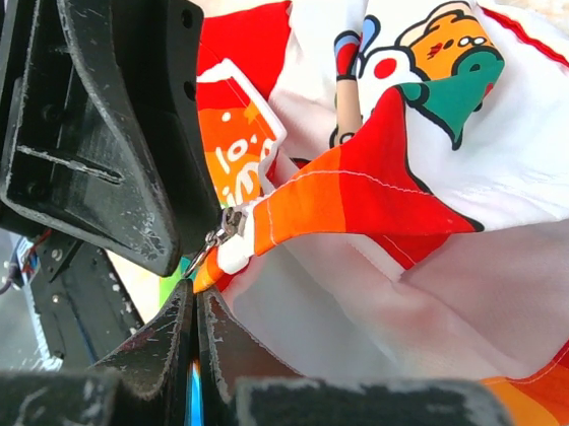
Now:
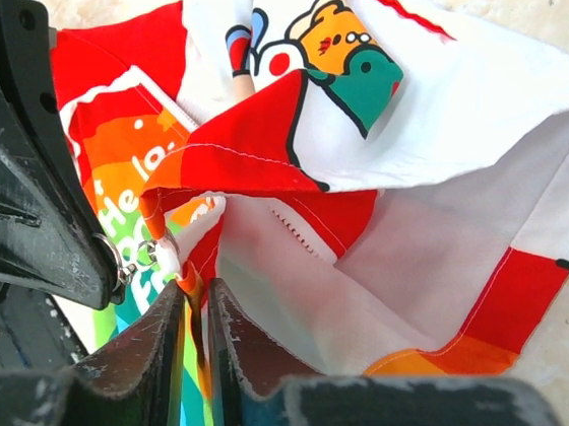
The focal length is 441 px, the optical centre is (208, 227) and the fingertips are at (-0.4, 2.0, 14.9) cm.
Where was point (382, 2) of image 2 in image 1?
[502, 24]
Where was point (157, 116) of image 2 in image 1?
[244, 109]
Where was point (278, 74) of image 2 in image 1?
[383, 78]
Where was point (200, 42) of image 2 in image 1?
[304, 43]
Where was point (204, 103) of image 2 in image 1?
[295, 102]
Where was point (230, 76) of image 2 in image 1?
[333, 80]
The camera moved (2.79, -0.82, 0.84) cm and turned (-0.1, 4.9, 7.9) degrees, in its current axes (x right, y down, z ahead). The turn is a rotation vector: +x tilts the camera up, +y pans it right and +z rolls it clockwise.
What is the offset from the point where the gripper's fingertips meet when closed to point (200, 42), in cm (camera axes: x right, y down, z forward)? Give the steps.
Match in image 1: (304, 43)
Lens distortion: small
With the camera's turn undone = (304, 43) rotated by (0.1, -4.9, -7.9) degrees = (240, 36)
Disparity in x = 240 - 200 = 40 px
Pixels from centre = 240 - 208 = 32 px
Depth = (focal length * move right - pixels from centre * move ahead) / disparity = (441 * 2.79 - 32 * 0.84) / 40 = (1230.39 - 26.88) / 40 = 1203.51 / 40 = 30.1 cm
Right of the camera = (x - centre x) * depth / focal length = (200 - 208) * 30.1 / 441 = -0.5 cm
Down from the camera = (y - centre y) * depth / focal length = (42 - 227) * 30.1 / 441 = -12.6 cm
From the fingertips = (right, down, depth) - fingertips = (-0.5, -12.6, 30.1) - (-0.4, 2.0, 14.9) = (-0.1, -14.6, 15.2) cm
If I closed now, would that point be between the fingertips? no
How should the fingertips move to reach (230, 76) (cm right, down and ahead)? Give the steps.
Match in image 1: (333, 80)
Lens distortion: small
With the camera's turn undone = (333, 80) rotated by (0.1, -4.9, -7.9) degrees = (272, 69)
Disparity in x = 272 - 230 = 42 px
Pixels from centre = 272 - 208 = 64 px
Depth = (focal length * move right - pixels from centre * move ahead) / disparity = (441 * 2.79 - 64 * 0.84) / 42 = (1230.39 - 53.76) / 42 = 1176.63 / 42 = 28.0 cm
Right of the camera = (x - centre x) * depth / focal length = (230 - 208) * 28.0 / 441 = 1.4 cm
Down from the camera = (y - centre y) * depth / focal length = (76 - 227) * 28.0 / 441 = -9.6 cm
From the fingertips = (right, down, depth) - fingertips = (1.4, -9.6, 28.0) - (-0.4, 2.0, 14.9) = (1.8, -11.6, 13.1) cm
If I closed now, would that point be between the fingertips? no
